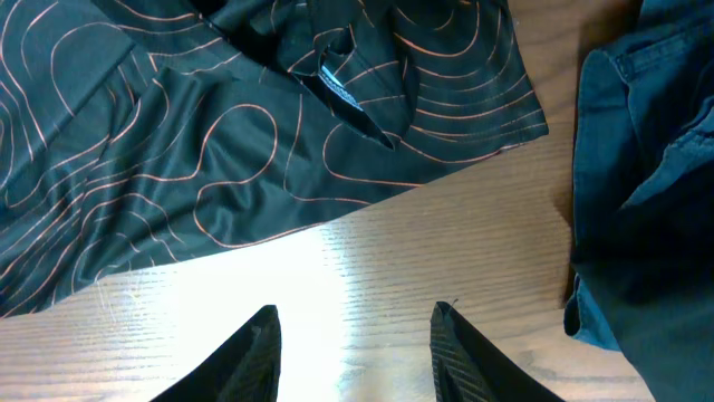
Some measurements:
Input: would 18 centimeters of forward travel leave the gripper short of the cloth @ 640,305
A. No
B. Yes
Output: A
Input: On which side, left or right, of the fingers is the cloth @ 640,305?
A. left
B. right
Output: B
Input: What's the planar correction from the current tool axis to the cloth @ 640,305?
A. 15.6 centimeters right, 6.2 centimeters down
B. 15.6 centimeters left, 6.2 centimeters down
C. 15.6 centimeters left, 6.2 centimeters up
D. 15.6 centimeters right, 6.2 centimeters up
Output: A
